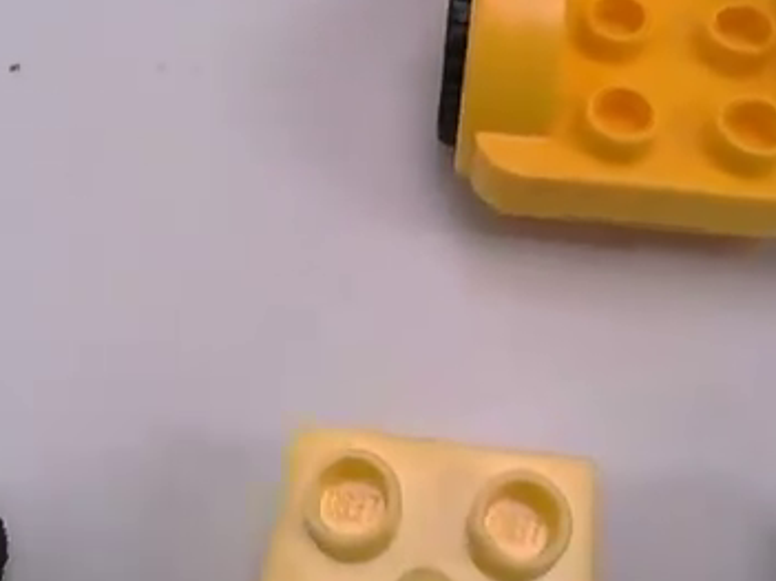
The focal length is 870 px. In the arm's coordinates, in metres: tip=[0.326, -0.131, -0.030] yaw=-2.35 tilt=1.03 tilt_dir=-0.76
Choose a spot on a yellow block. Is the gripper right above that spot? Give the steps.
Yellow block: pixel (427, 568)
Going straight down, the gripper lands at: (410, 520)
Offset right in the image ≈ 0.001 m
Offset up in the image ≈ -0.007 m
Image right, in the arm's axes = (cos(yaw), sin(yaw)) = (cos(-2.35), sin(-2.35)) = (-0.703, -0.711)
Image up, in the arm's axes = (-sin(yaw), cos(yaw)) = (0.711, -0.703)
Move = offset right × image right + offset up × image up = 0.001 × (-0.703, -0.711) + (-0.007) × (0.711, -0.703) = (-0.006, 0.004) m
Target = tip + move = (0.326, -0.131) + (-0.006, 0.004) = (0.320, -0.127) m
Distance to move = √((-0.006)² + 0.004²) = 0.007 m
Lined up (within 0.02 m)? 0.007 < 0.02, so yes
